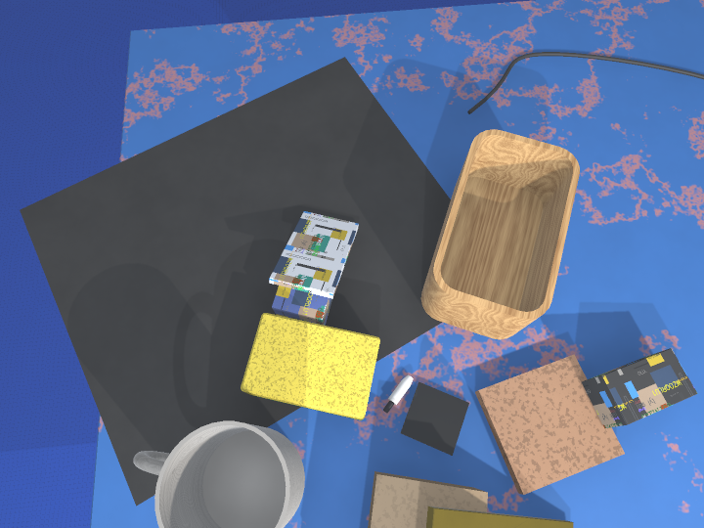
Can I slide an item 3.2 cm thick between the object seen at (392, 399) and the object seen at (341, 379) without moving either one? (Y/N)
N
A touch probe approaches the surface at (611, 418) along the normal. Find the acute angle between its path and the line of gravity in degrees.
about 78 deg
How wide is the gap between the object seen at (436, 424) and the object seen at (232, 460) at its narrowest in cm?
about 9.1 cm
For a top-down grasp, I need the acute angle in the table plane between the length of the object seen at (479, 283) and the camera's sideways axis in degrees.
about 71 deg
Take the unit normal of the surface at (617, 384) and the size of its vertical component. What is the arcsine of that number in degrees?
about 78 deg
